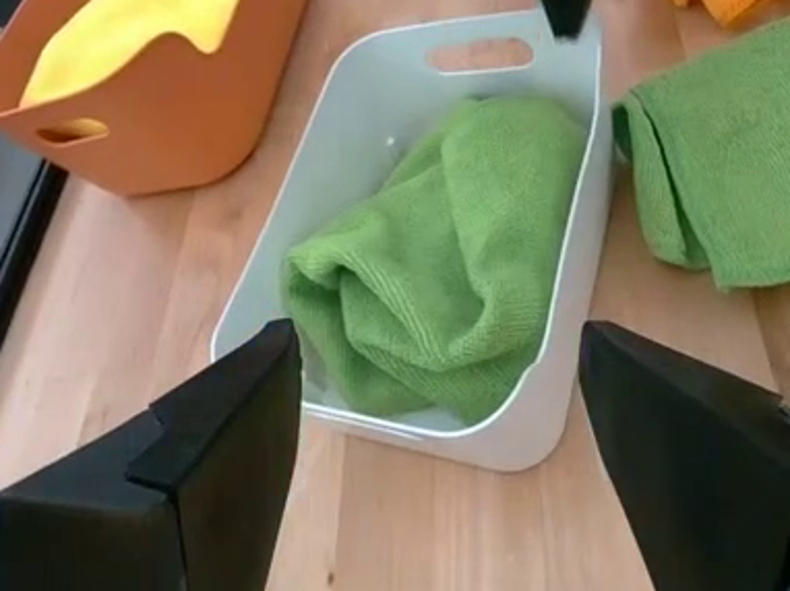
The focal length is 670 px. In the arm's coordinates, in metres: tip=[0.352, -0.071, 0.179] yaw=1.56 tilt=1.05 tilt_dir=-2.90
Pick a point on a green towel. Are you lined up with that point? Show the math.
Green towel: pixel (420, 280)
Spot straight below the gripper: (615, 581)
Gap right in the image ~ -0.044 m
Gap up in the image ~ 0.102 m
Image right, in the arm's axes = (cos(yaw), sin(yaw)) = (cos(1.56), sin(1.56)) = (0.011, 1.000)
Image up, in the arm's axes = (-sin(yaw), cos(yaw)) = (-1.000, 0.011)
Move = gap right * image right + gap up * image up = -0.044 * (0.011, 1.000) + 0.102 * (-1.000, 0.011) = (-0.102, -0.043) m
New position = tip + move = (0.352, -0.071) + (-0.102, -0.043) = (0.250, -0.114) m
Length of the move = sqrt((-0.102)**2 + (-0.043)**2) = 0.111 m
Lined up (within 0.02 m)? 0.111 >= 0.02, so no
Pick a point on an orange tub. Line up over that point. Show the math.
Orange tub: pixel (158, 129)
Spot straight below the gripper: (615, 581)
Gap right in the image ~ -0.217 m
Gap up in the image ~ 0.268 m
Image right, in the arm's axes = (cos(yaw), sin(yaw)) = (cos(1.56), sin(1.56)) = (0.011, 1.000)
Image up, in the arm's axes = (-sin(yaw), cos(yaw)) = (-1.000, 0.011)
Move = gap right * image right + gap up * image up = -0.217 * (0.011, 1.000) + 0.268 * (-1.000, 0.011) = (-0.270, -0.214) m
New position = tip + move = (0.352, -0.071) + (-0.270, -0.214) = (0.082, -0.285) m
Length of the move = sqrt((-0.270)**2 + (-0.214)**2) = 0.345 m
Already lined up (within 0.02 m)? 0.345 >= 0.02, so no
